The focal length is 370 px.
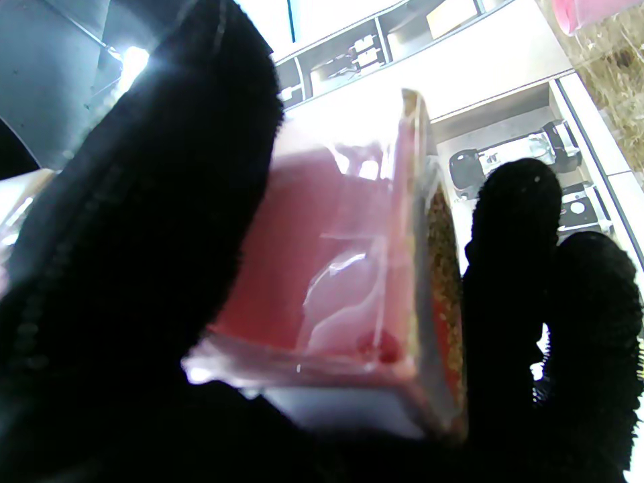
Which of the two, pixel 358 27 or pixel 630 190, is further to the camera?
pixel 358 27

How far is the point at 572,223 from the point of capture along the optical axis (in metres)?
0.590

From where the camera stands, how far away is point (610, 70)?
45.5 cm

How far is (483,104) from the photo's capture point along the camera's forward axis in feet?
2.461

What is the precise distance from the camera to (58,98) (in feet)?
7.966

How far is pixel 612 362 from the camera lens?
0.271ft

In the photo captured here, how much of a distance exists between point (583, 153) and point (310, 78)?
72.4cm

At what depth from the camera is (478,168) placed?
675 millimetres

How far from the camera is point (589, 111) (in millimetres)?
637

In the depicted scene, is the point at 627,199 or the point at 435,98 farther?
the point at 435,98

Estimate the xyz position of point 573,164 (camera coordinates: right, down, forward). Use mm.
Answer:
(464, -143, 631)

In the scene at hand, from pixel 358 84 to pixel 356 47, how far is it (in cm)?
12.2

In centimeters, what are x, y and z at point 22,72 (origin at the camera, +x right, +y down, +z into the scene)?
(-175.0, -98.8, 233.7)

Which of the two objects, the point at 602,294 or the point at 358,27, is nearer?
the point at 602,294

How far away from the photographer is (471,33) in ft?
2.741

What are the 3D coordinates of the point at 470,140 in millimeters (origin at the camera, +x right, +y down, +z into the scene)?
(309, -210, 736)

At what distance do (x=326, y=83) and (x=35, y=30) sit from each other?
2.324 metres

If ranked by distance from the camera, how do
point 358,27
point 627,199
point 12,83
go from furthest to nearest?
point 12,83, point 358,27, point 627,199

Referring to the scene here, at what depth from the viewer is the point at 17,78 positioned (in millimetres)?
2329

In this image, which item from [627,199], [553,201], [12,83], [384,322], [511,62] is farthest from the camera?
[12,83]

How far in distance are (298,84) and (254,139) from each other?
1.077 m

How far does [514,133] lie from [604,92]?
0.701 feet

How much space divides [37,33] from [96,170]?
10.167ft
